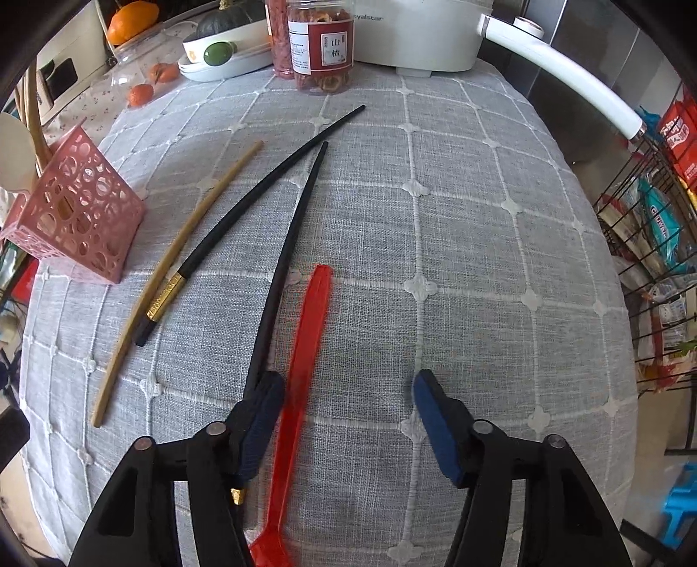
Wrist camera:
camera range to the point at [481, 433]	2.8 inches
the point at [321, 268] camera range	5.4 inches
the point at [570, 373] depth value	4.7 inches
